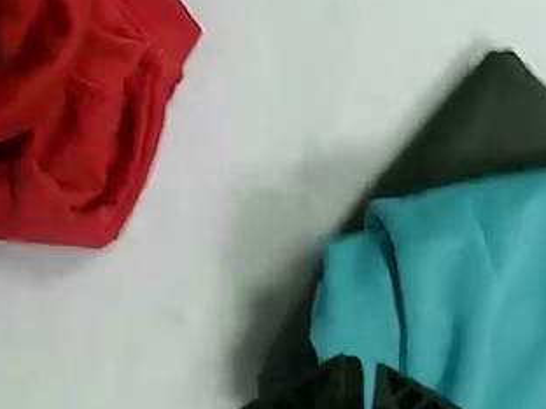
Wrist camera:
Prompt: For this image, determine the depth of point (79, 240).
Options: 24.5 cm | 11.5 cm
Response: 24.5 cm

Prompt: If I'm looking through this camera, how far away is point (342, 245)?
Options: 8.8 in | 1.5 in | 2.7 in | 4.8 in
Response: 8.8 in

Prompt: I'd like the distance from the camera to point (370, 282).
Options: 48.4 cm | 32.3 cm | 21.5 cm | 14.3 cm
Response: 21.5 cm

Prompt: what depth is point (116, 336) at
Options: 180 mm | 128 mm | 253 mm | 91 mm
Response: 253 mm

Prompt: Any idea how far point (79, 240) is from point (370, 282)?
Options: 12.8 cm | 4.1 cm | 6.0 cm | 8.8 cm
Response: 8.8 cm

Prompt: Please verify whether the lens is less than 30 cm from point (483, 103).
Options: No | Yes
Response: Yes

